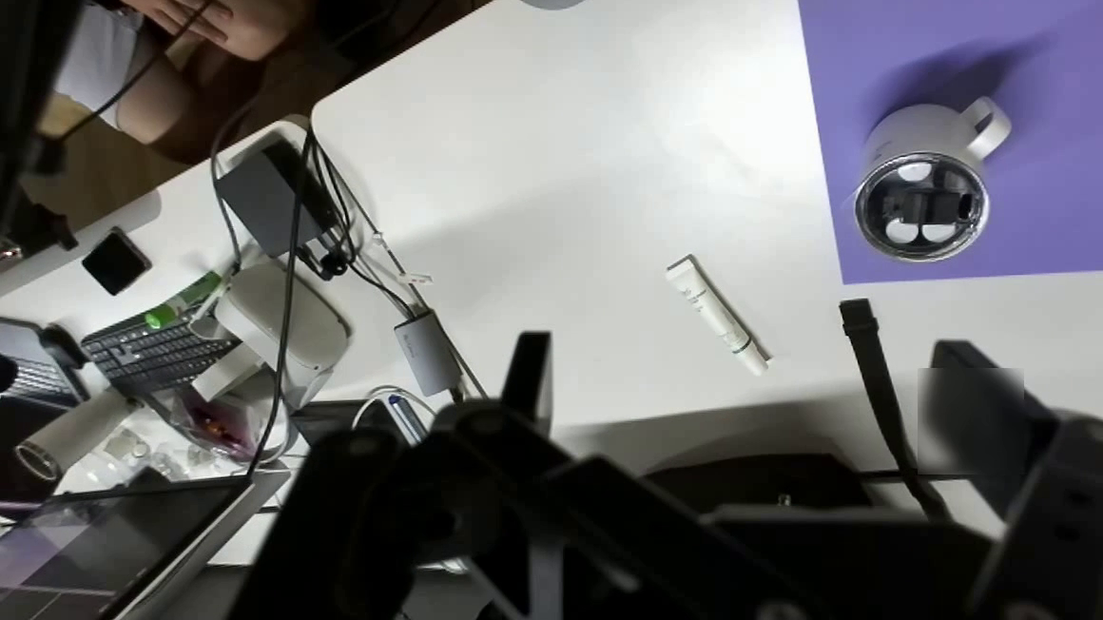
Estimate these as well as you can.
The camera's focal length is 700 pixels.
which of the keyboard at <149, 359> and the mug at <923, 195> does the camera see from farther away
keyboard
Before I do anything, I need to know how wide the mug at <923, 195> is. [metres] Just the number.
0.082
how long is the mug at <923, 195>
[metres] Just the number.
0.115
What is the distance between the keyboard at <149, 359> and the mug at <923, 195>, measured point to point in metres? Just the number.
1.062
